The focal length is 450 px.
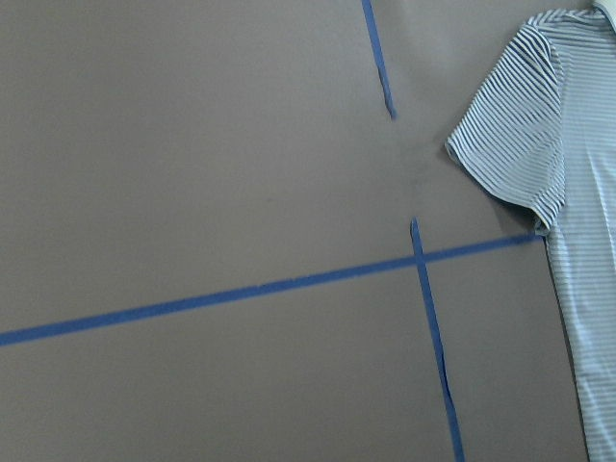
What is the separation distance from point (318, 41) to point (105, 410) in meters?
0.394

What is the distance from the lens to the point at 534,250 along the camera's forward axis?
49.3 cm

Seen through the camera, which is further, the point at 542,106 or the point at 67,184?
the point at 542,106

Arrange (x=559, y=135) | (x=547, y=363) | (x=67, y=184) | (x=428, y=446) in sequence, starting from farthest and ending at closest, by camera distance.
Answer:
(x=559, y=135) > (x=547, y=363) > (x=428, y=446) > (x=67, y=184)

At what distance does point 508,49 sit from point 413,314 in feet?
1.080

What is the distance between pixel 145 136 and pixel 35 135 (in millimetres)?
88

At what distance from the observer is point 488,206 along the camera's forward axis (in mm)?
485

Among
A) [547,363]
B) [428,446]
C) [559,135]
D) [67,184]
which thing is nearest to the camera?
[67,184]

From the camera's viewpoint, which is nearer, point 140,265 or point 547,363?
point 140,265

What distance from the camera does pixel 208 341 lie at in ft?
1.281

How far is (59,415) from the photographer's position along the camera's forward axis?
0.353m

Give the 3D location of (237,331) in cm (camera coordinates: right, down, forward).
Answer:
(-6.3, 8.7, 39.8)

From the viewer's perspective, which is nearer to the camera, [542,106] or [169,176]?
[169,176]

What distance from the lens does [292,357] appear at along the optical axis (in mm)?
408

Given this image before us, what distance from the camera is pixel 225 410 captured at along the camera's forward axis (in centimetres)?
38.7

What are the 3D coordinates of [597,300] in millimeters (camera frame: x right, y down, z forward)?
(326, 76, 505)

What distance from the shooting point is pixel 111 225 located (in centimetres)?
38.2

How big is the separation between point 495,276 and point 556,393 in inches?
5.55

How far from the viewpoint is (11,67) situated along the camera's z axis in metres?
0.378

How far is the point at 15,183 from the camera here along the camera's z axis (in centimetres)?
36.7

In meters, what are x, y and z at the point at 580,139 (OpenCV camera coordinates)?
(0.323, -0.112, 0.529)

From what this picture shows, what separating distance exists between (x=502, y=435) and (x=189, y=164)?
408 millimetres

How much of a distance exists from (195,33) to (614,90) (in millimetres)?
505
